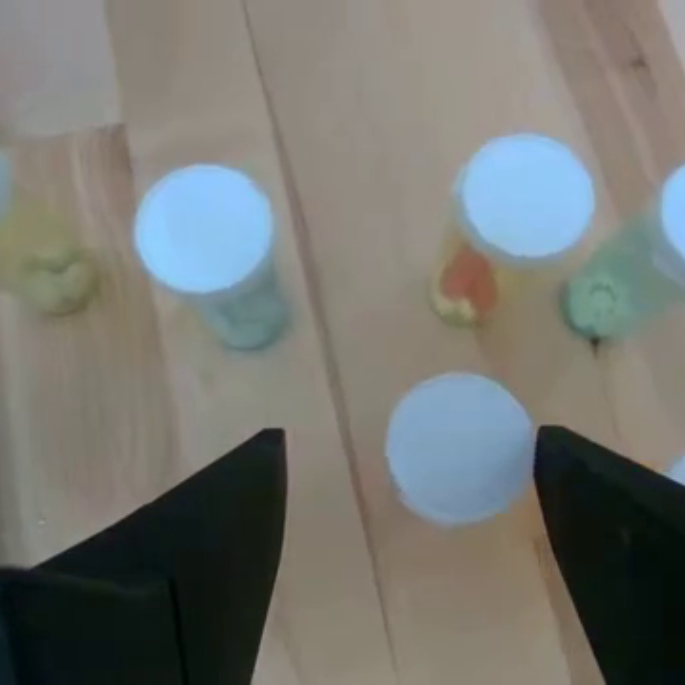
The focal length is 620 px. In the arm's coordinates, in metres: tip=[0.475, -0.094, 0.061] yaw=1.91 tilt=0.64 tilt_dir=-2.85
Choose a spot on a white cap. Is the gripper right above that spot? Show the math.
White cap: pixel (461, 438)
Going straight down, the gripper lands at: (417, 457)
Offset right in the image ~ 0.008 m
Offset up in the image ~ 0.004 m
Image right, in the arm's axes = (cos(yaw), sin(yaw)) = (cos(1.91), sin(1.91)) = (-0.333, 0.943)
Image up, in the arm's axes = (-sin(yaw), cos(yaw)) = (-0.943, -0.333)
Move = offset right * image right + offset up * image up = 0.008 * (-0.333, 0.943) + 0.004 * (-0.943, -0.333) = (-0.006, 0.006) m
Target = tip + move = (0.475, -0.094) + (-0.006, 0.006) = (0.469, -0.088) m
Length of the move = sqrt((-0.006)**2 + 0.006**2) = 0.008 m
Lined up (within 0.02 m)? 0.008 < 0.02, so yes
